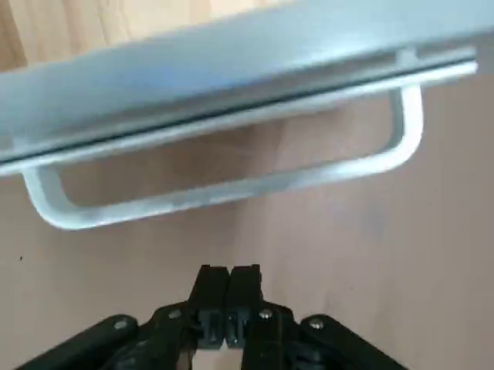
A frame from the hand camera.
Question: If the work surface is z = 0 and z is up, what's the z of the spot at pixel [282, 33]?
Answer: approx. 0.306 m

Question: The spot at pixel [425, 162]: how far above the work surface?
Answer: approx. 0.000 m

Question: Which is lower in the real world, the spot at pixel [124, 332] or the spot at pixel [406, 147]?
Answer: the spot at pixel [406, 147]

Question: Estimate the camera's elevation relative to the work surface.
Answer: approx. 0.378 m

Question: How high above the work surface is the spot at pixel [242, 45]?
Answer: approx. 0.306 m

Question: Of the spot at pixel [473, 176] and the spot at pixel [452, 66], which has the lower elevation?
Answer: the spot at pixel [473, 176]

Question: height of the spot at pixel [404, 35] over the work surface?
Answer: approx. 0.305 m

